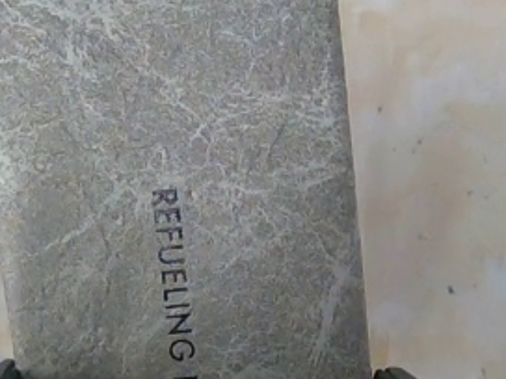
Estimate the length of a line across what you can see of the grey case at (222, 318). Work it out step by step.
Physical span ≈ 6.3 cm
Edge pixels: (15, 343), (364, 301)
Apparent span = √((364 - 15)² + (343 - 301)²) = 352 px
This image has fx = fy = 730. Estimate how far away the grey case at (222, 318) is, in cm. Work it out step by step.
Depth = focal length · physical span / apparent span = 730 · 6.3 / 352 = 13.1 cm
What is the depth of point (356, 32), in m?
0.289
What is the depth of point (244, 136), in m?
0.124
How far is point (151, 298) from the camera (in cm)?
12.9
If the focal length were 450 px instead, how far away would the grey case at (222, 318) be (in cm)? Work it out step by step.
Depth = focal length · physical span / apparent span = 450 · 6.3 / 352 = 8.1 cm
